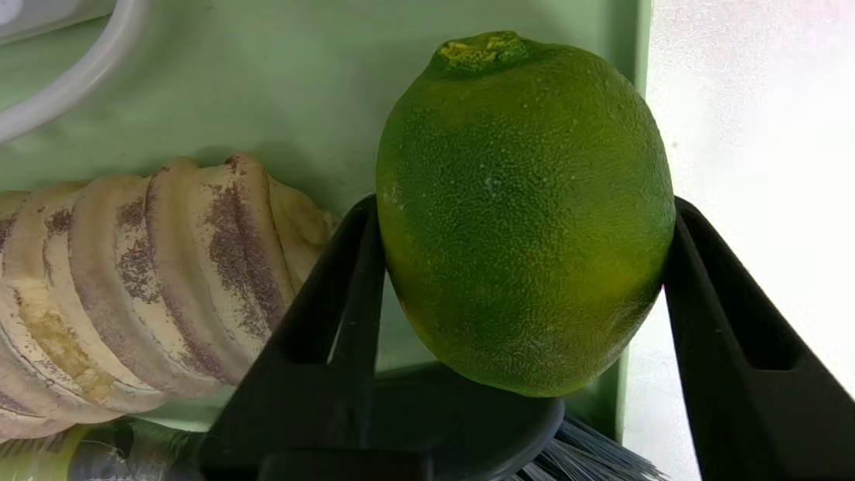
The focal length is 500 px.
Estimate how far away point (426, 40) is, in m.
0.130
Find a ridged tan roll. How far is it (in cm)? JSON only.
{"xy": [142, 272], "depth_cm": 11.4}
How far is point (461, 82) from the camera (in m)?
0.097
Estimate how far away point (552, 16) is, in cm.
12.8
